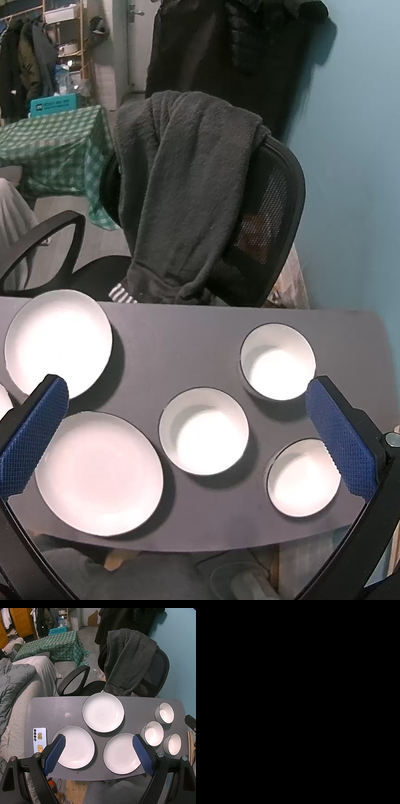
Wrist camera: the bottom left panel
Of point (95, 674) and point (135, 725), the more distant from the viewpoint is point (95, 674).
Of the white phone at (39, 739) and the black office chair at (151, 674), the more remote from the camera is the black office chair.
Along the camera's viewing axis, the grey table at (49, 712) is 377 mm out.
Relative to the camera, point (113, 672) sits at a depth of 565 mm.
